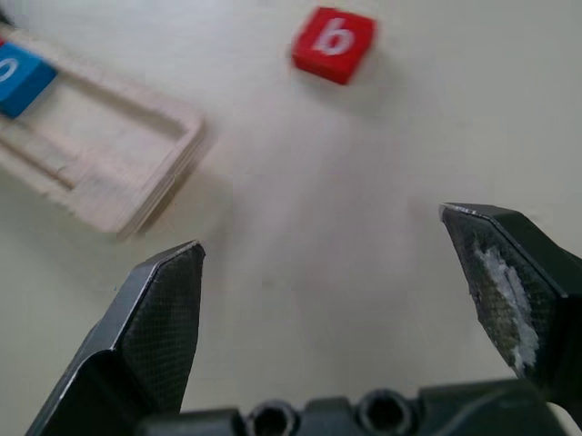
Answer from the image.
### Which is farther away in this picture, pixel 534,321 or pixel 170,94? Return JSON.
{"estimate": "pixel 170,94"}

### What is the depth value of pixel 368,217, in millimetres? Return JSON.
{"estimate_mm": 130}

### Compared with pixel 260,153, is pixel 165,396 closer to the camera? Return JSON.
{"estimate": true}

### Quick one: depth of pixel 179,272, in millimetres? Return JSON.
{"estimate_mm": 86}

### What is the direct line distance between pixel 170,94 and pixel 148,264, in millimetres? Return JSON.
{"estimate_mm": 102}

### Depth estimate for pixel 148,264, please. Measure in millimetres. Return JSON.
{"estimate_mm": 79}

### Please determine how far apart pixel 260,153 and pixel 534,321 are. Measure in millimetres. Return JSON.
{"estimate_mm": 107}

